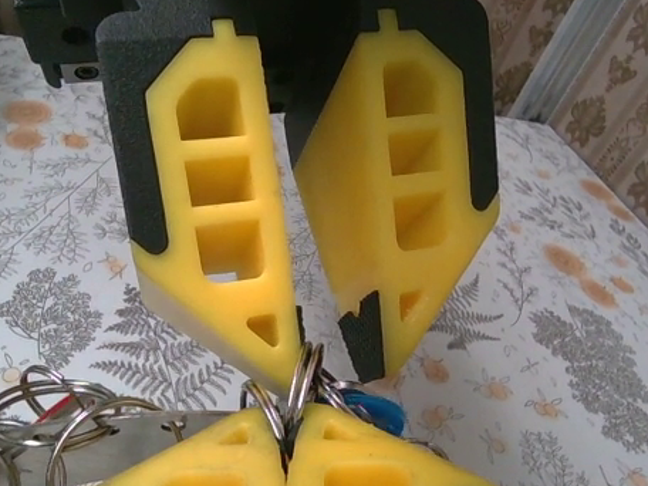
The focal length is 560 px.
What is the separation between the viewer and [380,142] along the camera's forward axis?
99 mm

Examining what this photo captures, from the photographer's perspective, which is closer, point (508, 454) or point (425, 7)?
point (425, 7)

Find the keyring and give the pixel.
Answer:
[301,382]

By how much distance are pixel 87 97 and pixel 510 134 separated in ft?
1.662

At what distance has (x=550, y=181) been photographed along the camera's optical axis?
0.648 m

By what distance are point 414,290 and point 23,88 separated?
0.491 metres

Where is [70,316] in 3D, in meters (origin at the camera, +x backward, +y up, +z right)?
(-0.319, -0.044, -0.151)

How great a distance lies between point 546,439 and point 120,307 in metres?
0.281

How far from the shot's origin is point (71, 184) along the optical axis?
1.321ft

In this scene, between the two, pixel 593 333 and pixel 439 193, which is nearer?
pixel 439 193

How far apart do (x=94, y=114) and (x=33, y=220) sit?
15.2 cm

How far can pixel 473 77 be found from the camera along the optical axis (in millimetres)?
104

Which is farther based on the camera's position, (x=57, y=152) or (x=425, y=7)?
(x=57, y=152)

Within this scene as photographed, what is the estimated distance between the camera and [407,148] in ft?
0.343

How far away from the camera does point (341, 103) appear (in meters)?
0.108

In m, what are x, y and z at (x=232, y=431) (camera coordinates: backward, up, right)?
(-0.082, -0.028, -0.014)

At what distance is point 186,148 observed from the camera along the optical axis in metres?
0.088

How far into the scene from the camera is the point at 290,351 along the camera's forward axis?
0.095 m
